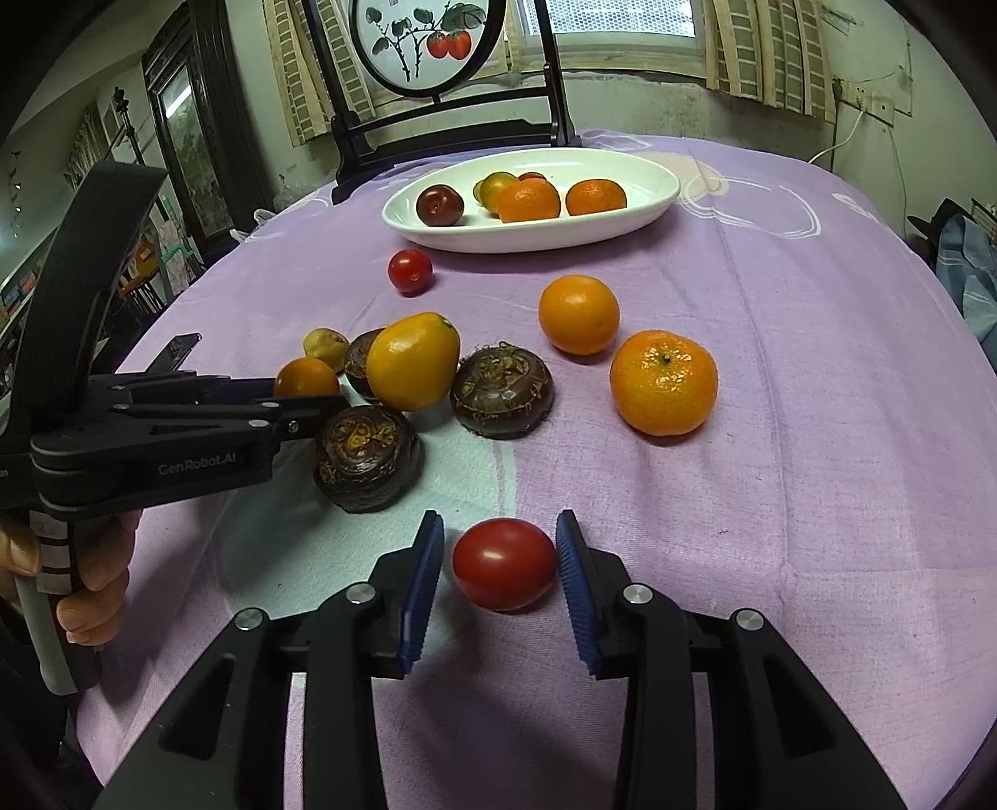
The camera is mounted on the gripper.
- What's the red cherry tomato @ column 503, row 558's width?
- 0.030 metres
- Please tell me the depth of the red cherry tomato @ column 503, row 558 as seen from the camera.
- 0.101 metres
- Find the distance between the white plate and the camera.
- 0.278 metres
- For the log: distance between the red cherry tomato @ column 503, row 558 and the white plate @ column 648, row 184?
- 0.337 metres
